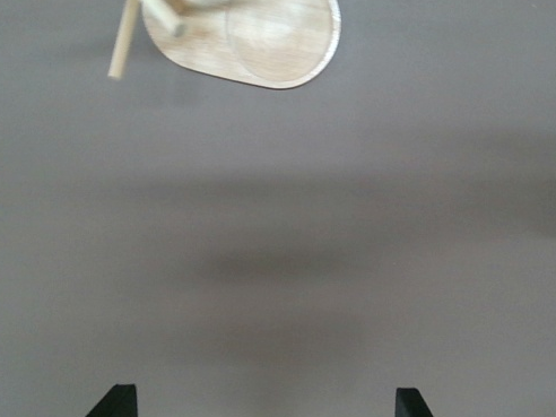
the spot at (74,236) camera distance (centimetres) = 56.5
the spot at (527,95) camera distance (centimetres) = 52.7
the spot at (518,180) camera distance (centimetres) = 55.3
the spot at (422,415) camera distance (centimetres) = 12.3
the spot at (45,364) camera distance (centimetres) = 61.1
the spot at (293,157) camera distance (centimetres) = 54.3
